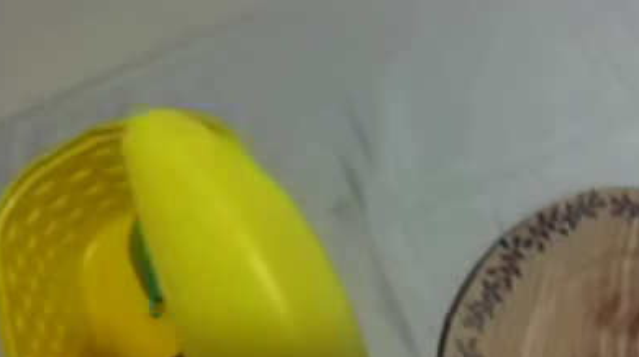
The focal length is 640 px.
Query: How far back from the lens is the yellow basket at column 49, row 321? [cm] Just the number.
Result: 40.3
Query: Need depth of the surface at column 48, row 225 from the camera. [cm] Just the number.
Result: 42.8
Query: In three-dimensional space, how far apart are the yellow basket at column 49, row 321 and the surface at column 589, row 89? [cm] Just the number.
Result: 48.0
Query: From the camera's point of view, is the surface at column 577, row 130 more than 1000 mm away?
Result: no
